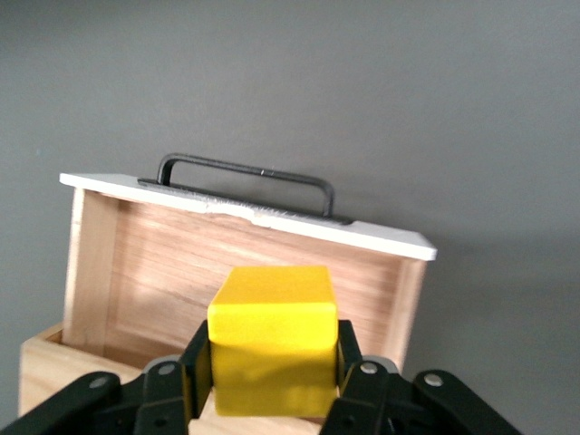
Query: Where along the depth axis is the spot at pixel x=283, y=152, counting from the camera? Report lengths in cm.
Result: 44.0 cm.
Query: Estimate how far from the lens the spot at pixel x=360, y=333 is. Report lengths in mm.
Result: 337 mm.
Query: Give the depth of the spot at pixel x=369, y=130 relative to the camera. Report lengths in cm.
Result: 41.8 cm.
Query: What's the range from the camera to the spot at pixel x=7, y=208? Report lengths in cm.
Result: 52.7 cm.
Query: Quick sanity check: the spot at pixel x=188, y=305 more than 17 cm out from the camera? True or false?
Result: True.
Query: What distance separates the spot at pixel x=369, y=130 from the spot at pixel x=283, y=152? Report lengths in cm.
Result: 10.8 cm.
